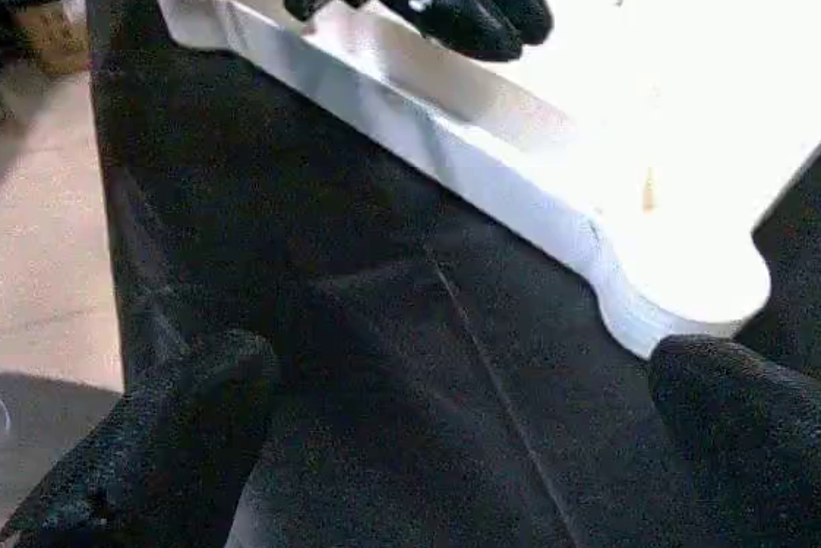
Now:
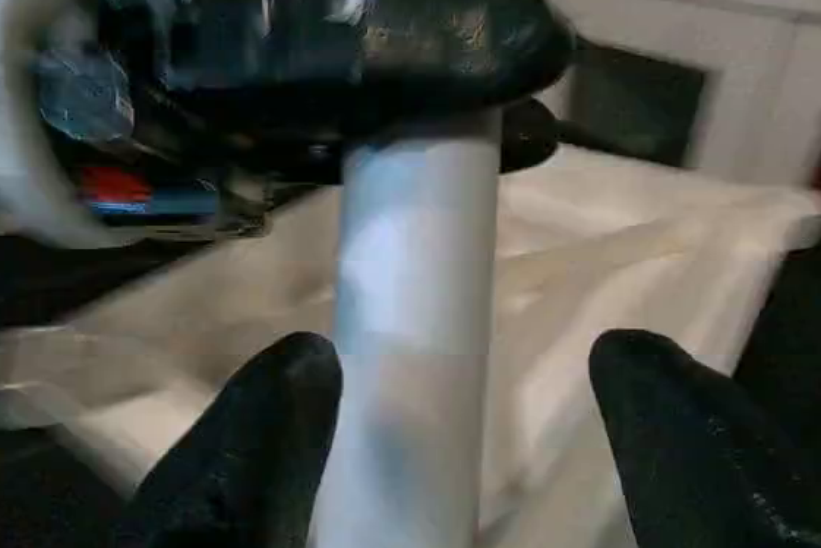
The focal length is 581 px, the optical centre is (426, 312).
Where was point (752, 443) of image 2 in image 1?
on the gripper
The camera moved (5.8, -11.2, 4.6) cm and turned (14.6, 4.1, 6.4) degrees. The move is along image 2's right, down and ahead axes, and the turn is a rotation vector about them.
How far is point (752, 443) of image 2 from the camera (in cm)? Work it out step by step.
Same point in image 1: it moves with the camera, so can't triangulate
Estimated depth ≈ 6.8 cm
